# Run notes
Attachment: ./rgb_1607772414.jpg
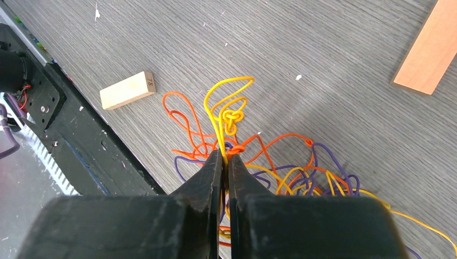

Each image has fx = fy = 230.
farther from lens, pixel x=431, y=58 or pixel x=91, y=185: Pixel x=91, y=185
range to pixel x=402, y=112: 7.0 inches
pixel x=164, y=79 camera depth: 10.5 inches
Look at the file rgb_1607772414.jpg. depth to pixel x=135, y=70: 11.2 inches
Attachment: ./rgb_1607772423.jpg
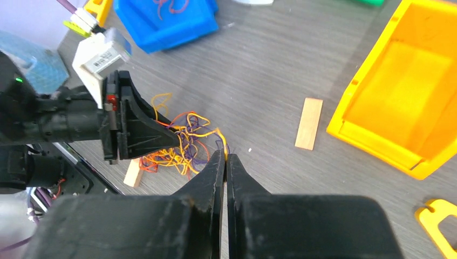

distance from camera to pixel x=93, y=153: 19.0 inches
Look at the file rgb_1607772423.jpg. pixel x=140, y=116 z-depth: 11.2 inches
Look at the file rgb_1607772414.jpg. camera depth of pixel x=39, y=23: 14.2 inches
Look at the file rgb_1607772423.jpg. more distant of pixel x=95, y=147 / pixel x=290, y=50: Pixel x=95, y=147
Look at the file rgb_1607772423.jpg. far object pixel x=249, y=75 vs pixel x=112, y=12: Pixel x=112, y=12
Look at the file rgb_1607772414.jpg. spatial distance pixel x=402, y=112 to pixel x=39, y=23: 19.2 inches
